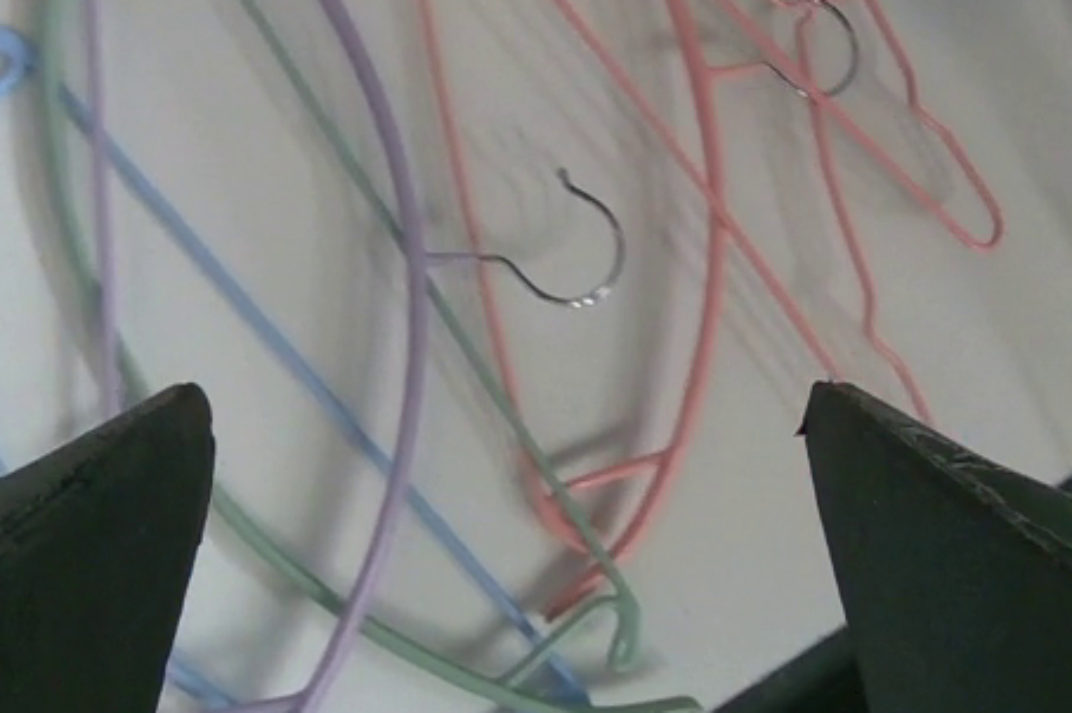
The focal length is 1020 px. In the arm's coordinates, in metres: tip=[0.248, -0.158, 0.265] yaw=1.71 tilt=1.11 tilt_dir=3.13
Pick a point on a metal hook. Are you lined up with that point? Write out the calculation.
Metal hook: at (489, 258)
Spot straight below the gripper: (329, 456)
Offset right in the image ≈ 0.064 m
Offset up in the image ≈ 0.081 m
Image right, in the arm's axes = (cos(yaw), sin(yaw)) = (cos(1.71), sin(1.71)) = (-0.139, 0.990)
Image up, in the arm's axes = (-sin(yaw), cos(yaw)) = (-0.990, -0.139)
Move = offset right × image right + offset up × image up = 0.064 × (-0.139, 0.990) + 0.081 × (-0.990, -0.139) = (-0.089, 0.052) m
Goal = tip + move = (0.248, -0.158) + (-0.089, 0.052) = (0.159, -0.106) m
Distance to move = √((-0.089)² + 0.052²) = 0.103 m
Lined up (within 0.02 m)? 0.103 ≥ 0.02, so no
